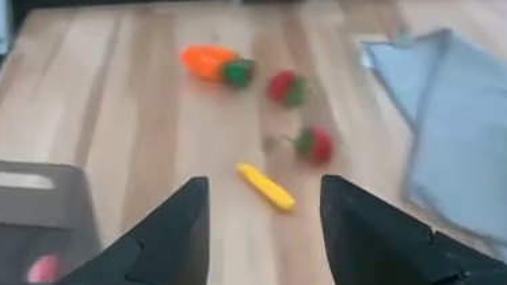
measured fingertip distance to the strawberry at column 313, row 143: 316 mm.
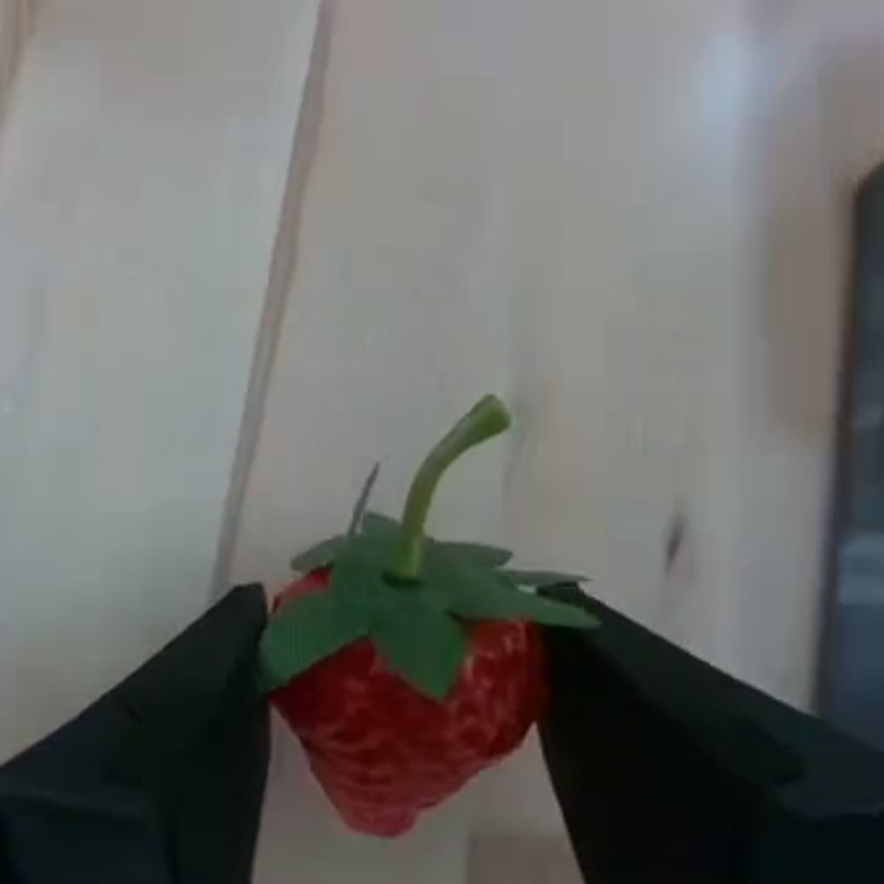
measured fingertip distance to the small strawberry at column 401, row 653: 20 mm.
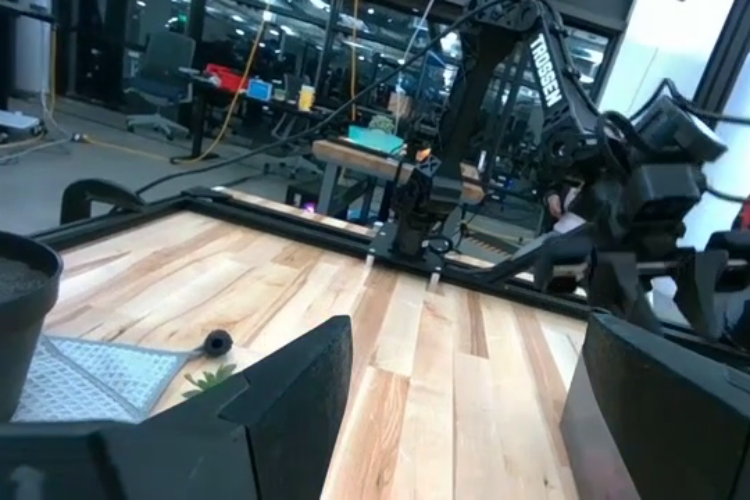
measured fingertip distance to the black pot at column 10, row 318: 267 mm.
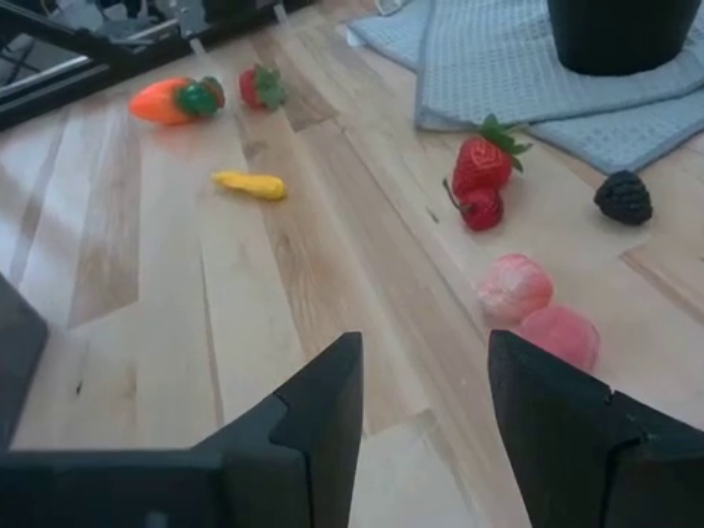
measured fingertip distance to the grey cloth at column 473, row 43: 360 mm.
